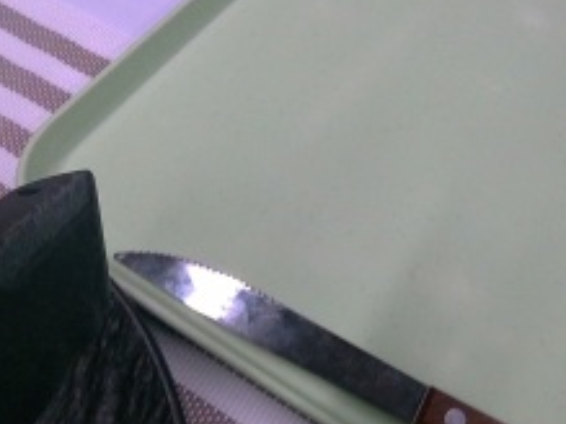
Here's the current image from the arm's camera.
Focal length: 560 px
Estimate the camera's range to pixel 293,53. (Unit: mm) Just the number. 234
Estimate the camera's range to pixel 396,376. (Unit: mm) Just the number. 159
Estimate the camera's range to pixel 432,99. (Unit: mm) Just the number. 221
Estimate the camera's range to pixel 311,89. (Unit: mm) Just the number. 223
